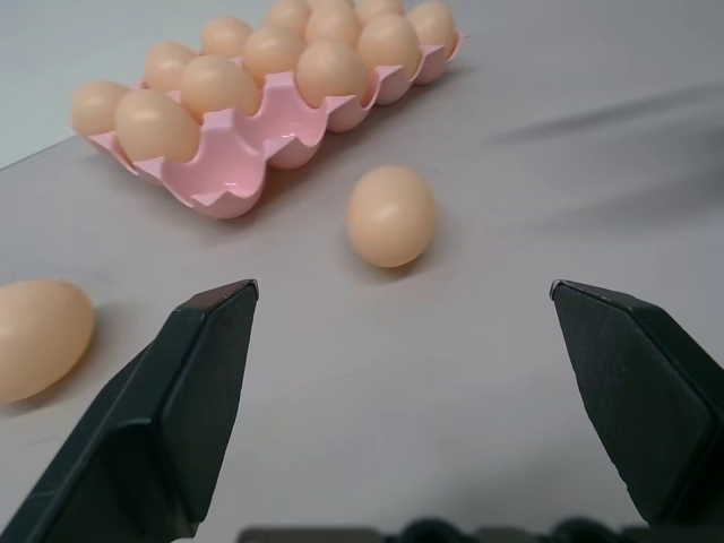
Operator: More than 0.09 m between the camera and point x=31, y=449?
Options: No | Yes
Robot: Yes
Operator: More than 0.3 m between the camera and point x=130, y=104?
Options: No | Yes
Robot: No
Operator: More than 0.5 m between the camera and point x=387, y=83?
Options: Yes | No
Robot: No
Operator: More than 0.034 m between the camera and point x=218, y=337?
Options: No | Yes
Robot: Yes
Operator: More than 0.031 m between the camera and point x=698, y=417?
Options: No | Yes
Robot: Yes
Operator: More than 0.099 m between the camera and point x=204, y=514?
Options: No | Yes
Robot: No
